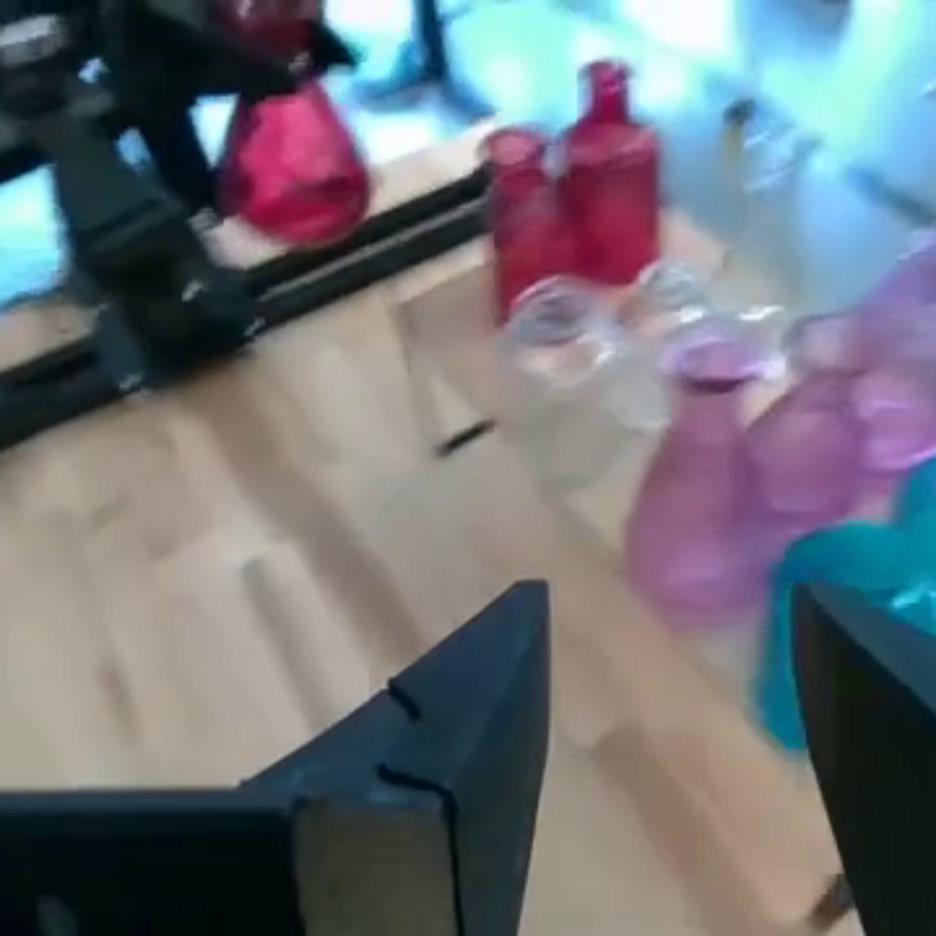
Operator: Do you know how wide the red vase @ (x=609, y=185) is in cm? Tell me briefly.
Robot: roughly 5.3 centimeters
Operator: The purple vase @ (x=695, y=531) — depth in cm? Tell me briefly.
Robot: About 34.9 centimeters from the camera.
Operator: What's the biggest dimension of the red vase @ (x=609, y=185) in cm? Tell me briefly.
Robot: Maybe 12.8 centimeters.
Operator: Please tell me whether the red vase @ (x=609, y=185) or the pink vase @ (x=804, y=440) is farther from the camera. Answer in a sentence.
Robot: The red vase is the farther one.
